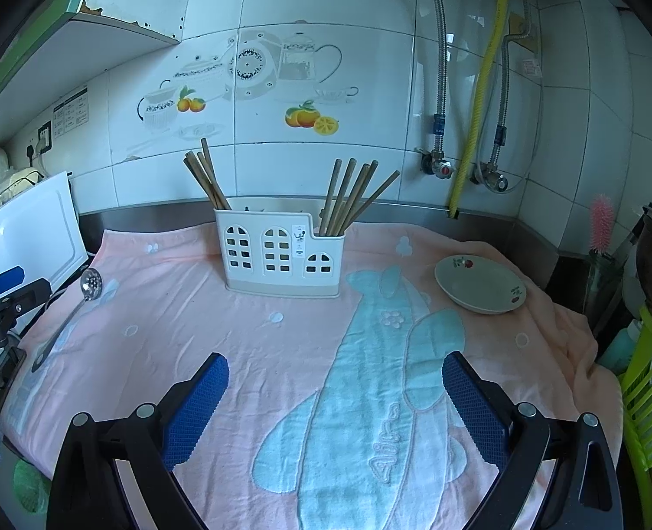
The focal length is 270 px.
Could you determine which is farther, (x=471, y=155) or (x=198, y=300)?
(x=471, y=155)

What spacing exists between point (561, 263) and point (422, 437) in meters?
0.44

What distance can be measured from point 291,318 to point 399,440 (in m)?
0.23

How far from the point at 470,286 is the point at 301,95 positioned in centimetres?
47.4

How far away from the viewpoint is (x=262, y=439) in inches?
8.65

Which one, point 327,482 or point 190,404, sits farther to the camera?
point 327,482

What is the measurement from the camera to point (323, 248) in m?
0.38

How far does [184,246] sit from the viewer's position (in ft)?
1.64

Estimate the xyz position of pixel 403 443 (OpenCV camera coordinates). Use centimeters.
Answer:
(7.8, 18.0, 21.9)

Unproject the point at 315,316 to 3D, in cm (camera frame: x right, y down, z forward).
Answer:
(-1.5, 7.5, 38.8)

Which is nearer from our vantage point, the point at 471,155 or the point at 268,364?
the point at 268,364

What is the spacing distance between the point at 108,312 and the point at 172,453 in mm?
446

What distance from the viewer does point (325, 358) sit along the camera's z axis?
1.048 ft

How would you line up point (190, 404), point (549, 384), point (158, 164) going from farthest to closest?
point (158, 164) > point (549, 384) > point (190, 404)

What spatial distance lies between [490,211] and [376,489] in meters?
0.59

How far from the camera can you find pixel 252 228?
36.7cm

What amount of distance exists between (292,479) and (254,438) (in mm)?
58

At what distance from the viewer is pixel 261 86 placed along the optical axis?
0.40 metres

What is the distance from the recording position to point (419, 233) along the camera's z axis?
52.0 cm

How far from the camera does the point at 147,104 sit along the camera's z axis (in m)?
0.39

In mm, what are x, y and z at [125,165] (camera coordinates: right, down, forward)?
(-462, -236, 454)

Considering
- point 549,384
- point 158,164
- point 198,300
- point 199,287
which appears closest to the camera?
point 549,384

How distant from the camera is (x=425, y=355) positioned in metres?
0.32
